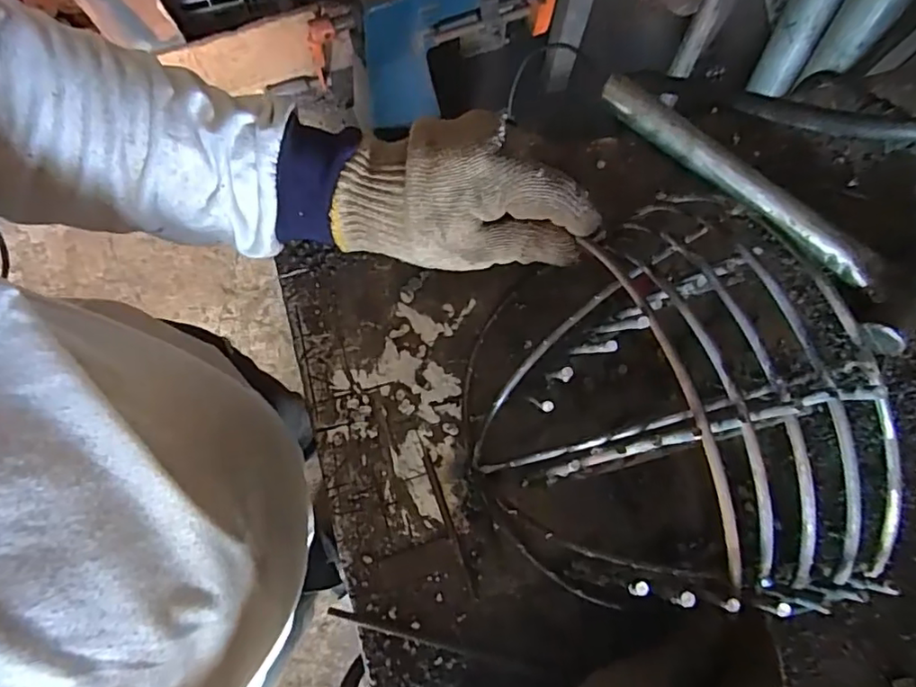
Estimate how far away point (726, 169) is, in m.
0.366
